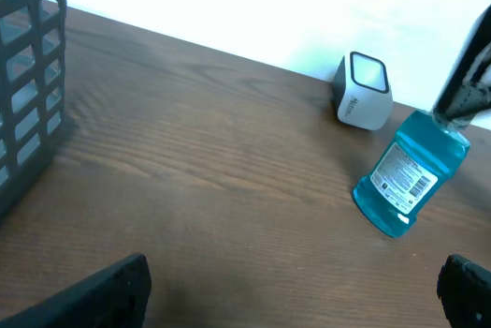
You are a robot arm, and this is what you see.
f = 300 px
How far apart are the desk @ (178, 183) and the white scanner @ (362, 89) in real space, point to point, in centimetres? -> 31.8
Work out whether the desk or the white scanner is the more distant one. -> white scanner
Is the blue mouthwash bottle small enough across to fit a 3 centimeters opening? (yes/no) -> No.
